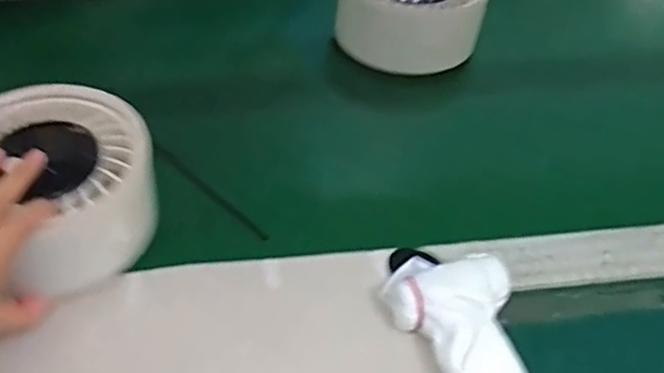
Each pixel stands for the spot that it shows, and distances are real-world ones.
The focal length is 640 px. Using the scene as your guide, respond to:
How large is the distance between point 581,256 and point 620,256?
0.03m

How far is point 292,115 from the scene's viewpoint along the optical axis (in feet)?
2.31

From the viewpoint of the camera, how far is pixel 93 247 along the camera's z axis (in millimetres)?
392

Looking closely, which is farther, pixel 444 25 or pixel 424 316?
pixel 444 25

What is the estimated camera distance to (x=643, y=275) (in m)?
0.49

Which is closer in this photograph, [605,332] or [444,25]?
[605,332]

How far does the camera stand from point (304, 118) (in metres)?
0.70

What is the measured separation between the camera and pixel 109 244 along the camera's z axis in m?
0.40

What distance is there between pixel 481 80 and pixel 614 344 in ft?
1.05

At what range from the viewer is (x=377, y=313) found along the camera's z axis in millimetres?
439

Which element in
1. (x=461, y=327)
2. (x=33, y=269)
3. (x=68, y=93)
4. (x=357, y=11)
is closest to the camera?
(x=33, y=269)

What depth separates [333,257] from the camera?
466 millimetres

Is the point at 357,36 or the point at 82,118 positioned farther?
the point at 357,36

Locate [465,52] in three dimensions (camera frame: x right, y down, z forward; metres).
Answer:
(0.130, -0.134, 0.659)

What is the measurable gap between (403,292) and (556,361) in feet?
0.34

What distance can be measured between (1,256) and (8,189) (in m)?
0.04

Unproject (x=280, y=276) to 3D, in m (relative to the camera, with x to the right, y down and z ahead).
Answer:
(-0.036, 0.061, 0.445)

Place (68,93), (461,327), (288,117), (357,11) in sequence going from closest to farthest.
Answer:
(461,327) → (68,93) → (357,11) → (288,117)

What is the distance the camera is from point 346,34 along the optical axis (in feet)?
2.13

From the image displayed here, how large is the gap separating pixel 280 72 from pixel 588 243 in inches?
22.94

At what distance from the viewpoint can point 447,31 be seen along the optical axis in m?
0.63

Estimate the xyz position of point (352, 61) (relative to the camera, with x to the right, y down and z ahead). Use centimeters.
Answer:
(2.1, -13.5, 69.8)

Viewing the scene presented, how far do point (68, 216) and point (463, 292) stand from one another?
24.7 centimetres
